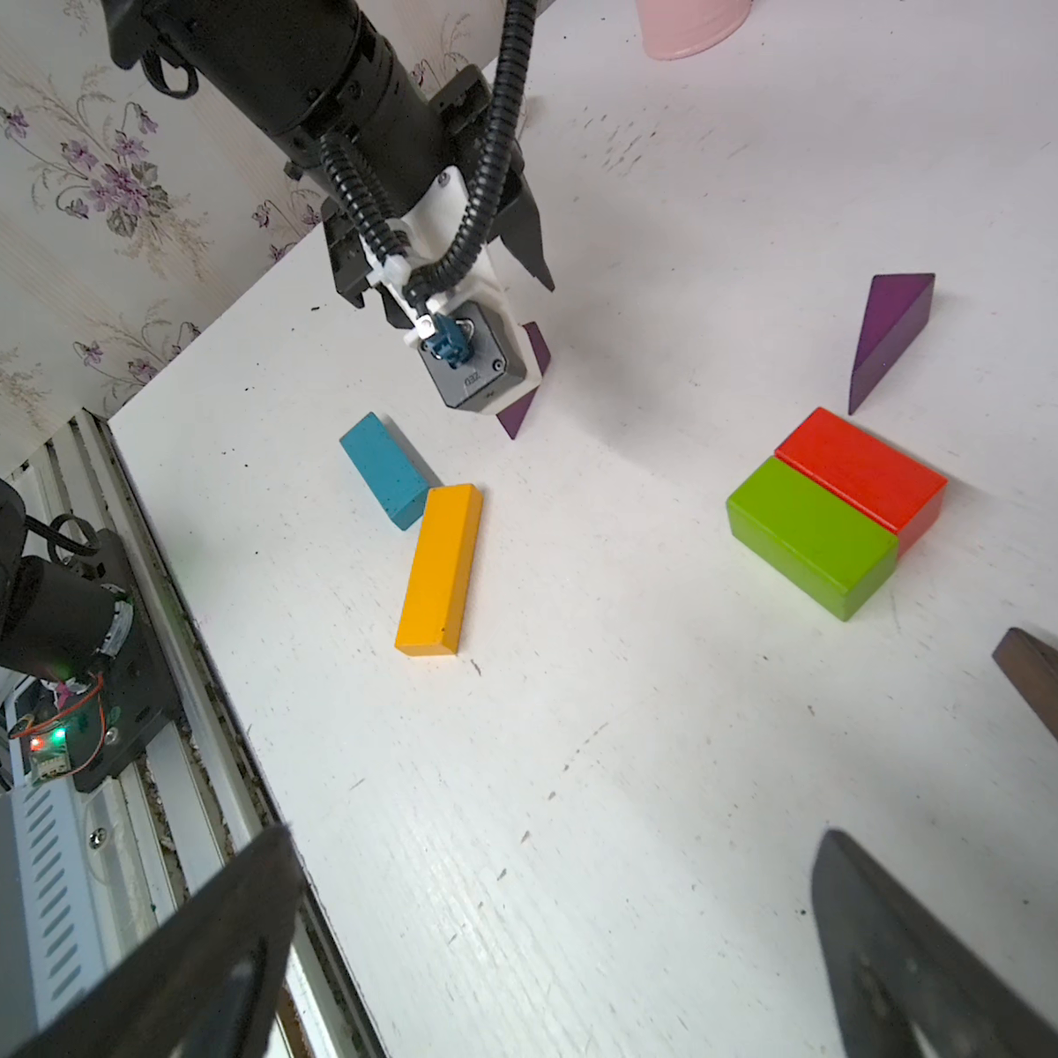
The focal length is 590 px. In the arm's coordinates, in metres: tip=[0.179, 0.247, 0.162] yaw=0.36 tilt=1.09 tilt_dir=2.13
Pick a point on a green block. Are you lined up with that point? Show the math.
Green block: at (794, 523)
Going straight down, the gripper lands at: (695, 913)
Offset right in the image ≈ 0.062 m
Offset up in the image ≈ 0.126 m
Image right, in the arm's axes = (cos(yaw), sin(yaw)) = (cos(0.36), sin(0.36)) = (0.936, 0.352)
Image up, in the arm's axes = (-sin(yaw), cos(yaw)) = (-0.352, 0.936)
Move = offset right * image right + offset up * image up = 0.062 * (0.936, 0.352) + 0.126 * (-0.352, 0.936) = (0.014, 0.140) m
New position = tip + move = (0.179, 0.247) + (0.014, 0.140) = (0.193, 0.387) m
Distance to move = sqrt(0.014^2 + 0.140^2) = 0.141 m
Lined up (within 0.02 m)? 0.141 >= 0.02, so no
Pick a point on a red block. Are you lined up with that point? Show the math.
Red block: at (842, 457)
Going straight down, the gripper lands at: (695, 913)
Offset right in the image ≈ 0.087 m
Offset up in the image ≈ 0.151 m
Image right, in the arm's axes = (cos(yaw), sin(yaw)) = (cos(0.36), sin(0.36)) = (0.936, 0.352)
Image up, in the arm's axes = (-sin(yaw), cos(yaw)) = (-0.352, 0.936)
Move = offset right * image right + offset up * image up = 0.087 * (0.936, 0.352) + 0.151 * (-0.352, 0.936) = (0.028, 0.172) m
New position = tip + move = (0.179, 0.247) + (0.028, 0.172) = (0.207, 0.419) m
Distance to move = sqrt(0.028^2 + 0.172^2) = 0.174 m
Lined up (within 0.02 m)? 0.174 >= 0.02, so no
